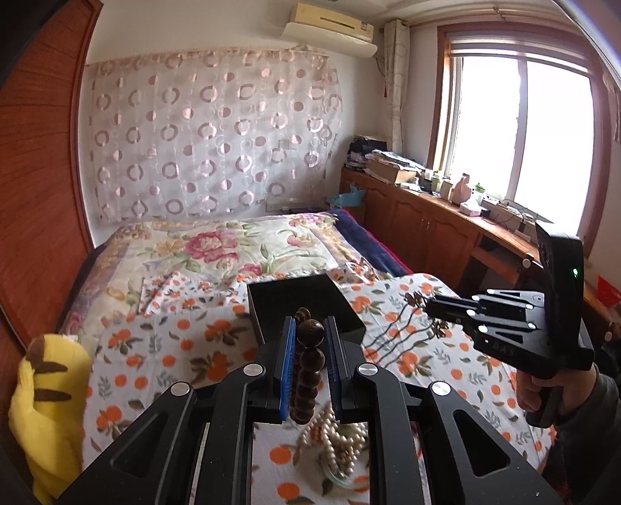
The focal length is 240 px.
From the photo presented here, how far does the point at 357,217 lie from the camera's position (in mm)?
2012

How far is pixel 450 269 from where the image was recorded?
1.34 m

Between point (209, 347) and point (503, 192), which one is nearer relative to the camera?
point (209, 347)

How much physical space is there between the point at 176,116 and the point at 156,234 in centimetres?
108.3

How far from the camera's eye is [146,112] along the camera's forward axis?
4.153 ft

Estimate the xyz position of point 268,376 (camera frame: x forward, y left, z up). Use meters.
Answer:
(0.073, 0.014, -0.037)

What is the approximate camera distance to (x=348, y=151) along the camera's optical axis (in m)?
2.18

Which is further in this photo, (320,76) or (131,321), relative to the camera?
(320,76)

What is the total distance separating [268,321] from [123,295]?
2.169 feet

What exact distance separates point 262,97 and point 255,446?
7.052 feet

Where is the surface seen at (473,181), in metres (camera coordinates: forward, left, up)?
(1.352, -1.171, 0.592)

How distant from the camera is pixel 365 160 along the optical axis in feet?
6.61

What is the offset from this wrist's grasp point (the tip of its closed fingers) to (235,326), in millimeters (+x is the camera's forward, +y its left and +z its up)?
(207, 112, -58)

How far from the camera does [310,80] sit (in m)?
1.66

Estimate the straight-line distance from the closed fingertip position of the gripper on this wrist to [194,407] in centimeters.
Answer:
8.2

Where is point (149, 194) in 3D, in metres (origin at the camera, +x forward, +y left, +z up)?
(1.622, 1.360, 0.590)

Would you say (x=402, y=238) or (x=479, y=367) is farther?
(x=402, y=238)

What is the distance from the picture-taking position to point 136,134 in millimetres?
1321

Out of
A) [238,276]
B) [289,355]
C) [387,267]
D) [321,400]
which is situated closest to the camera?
[289,355]

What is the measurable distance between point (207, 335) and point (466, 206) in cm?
152.7

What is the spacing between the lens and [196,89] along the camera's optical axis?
135.6 cm

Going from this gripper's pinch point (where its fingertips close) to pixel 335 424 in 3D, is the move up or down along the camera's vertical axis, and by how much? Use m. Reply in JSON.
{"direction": "down", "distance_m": 0.136}

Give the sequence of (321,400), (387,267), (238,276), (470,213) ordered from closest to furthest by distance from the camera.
(321,400) < (238,276) < (387,267) < (470,213)

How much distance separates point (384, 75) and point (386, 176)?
4.185 ft

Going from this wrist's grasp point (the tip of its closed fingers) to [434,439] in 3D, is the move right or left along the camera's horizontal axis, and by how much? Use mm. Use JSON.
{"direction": "right", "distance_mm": 34}

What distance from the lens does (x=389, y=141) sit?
6.425ft

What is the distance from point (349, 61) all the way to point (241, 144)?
1351mm
